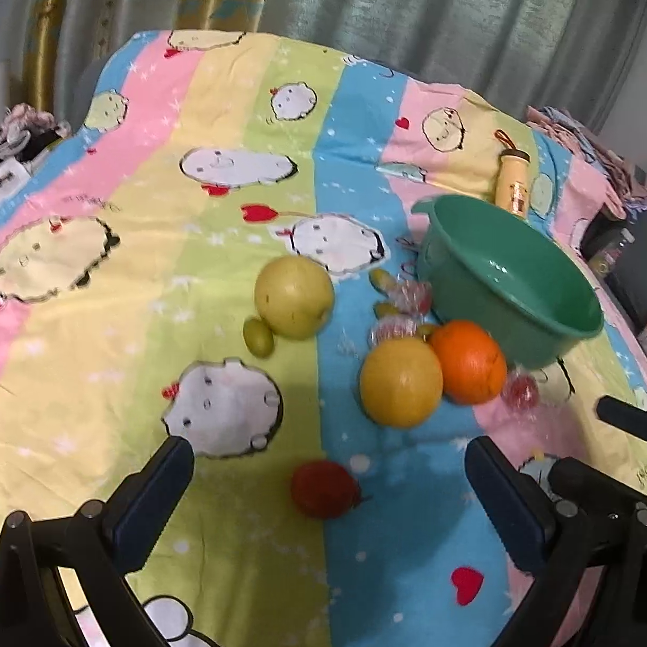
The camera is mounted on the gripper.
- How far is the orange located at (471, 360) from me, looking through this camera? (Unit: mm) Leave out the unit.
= 195
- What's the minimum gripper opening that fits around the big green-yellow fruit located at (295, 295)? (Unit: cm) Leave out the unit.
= 5.4
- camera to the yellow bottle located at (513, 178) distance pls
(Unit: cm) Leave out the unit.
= 49.1
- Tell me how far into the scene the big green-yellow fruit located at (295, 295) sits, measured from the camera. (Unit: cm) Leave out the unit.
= 20.4
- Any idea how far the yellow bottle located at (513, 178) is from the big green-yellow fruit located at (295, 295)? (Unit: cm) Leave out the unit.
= 54.7
